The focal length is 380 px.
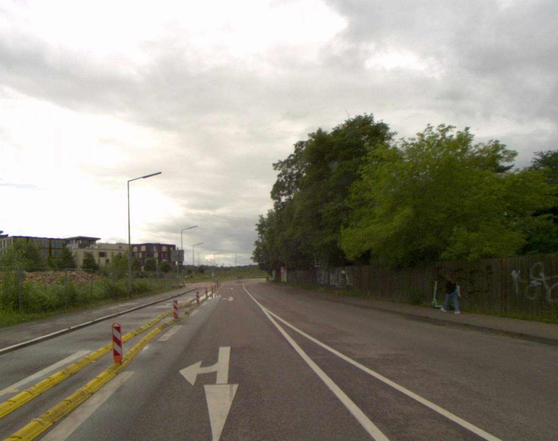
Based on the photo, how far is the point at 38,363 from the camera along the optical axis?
6.88 m

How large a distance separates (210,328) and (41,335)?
196 inches

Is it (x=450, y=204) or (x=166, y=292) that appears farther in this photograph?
(x=166, y=292)

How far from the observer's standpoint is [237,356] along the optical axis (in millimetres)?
7446

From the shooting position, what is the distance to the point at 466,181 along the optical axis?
17994 millimetres

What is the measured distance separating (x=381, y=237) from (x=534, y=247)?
4083 centimetres

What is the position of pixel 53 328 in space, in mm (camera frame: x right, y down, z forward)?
(-7503, 3499, 11402)

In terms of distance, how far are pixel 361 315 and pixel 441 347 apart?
7.22 metres

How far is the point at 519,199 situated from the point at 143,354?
16.4 metres

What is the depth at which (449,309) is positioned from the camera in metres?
14.7

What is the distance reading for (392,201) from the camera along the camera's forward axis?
17977mm

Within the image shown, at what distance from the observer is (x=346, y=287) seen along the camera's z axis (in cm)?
2793

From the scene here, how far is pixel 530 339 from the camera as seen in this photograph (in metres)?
9.86

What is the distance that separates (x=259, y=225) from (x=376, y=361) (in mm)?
60287

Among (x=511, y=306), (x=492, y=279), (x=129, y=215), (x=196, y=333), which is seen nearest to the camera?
(x=196, y=333)

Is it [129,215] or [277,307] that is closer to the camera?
[277,307]

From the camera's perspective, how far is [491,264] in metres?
14.8

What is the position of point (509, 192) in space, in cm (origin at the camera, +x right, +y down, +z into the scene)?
(887, -93, 1650)

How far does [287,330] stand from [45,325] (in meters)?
8.54

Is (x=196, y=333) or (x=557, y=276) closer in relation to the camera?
(x=196, y=333)

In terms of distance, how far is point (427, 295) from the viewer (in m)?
18.4

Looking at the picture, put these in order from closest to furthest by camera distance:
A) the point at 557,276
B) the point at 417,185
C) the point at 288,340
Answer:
the point at 288,340, the point at 557,276, the point at 417,185

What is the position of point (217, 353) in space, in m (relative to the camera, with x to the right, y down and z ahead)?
(-1.37, 2.87, 7.85)
